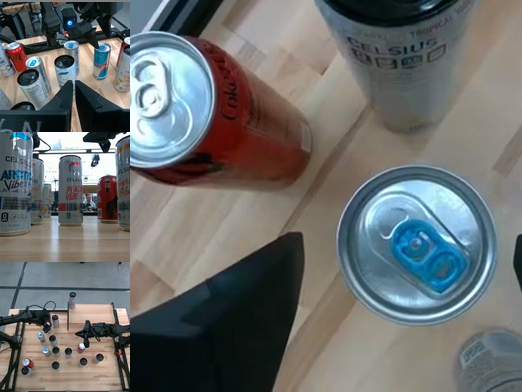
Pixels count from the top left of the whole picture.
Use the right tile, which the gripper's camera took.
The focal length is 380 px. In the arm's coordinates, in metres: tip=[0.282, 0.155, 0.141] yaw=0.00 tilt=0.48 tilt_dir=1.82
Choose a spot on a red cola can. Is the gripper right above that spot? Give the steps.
Red cola can: pixel (172, 116)
Going straight down, the gripper lands at: (412, 247)
Gap right in the picture ≈ -0.092 m
Gap up in the picture ≈ 0.049 m
Picture right, in the arm's axes = (cos(yaw), sin(yaw)) = (cos(0.00), sin(0.00)) = (1.000, 0.000)
Picture up, in the arm's axes = (-sin(yaw), cos(yaw)) = (0.000, 1.000)
Move = gap right * picture right + gap up * picture up = -0.092 * (1.000, 0.000) + 0.049 * (0.000, 1.000) = (-0.092, 0.049) m
Target = tip + move = (0.282, 0.155) + (-0.092, 0.049) = (0.190, 0.204) m
Distance to move = sqrt((-0.092)^2 + 0.049^2) = 0.104 m
Lined up (within 0.02 m)? 0.104 >= 0.02, so no
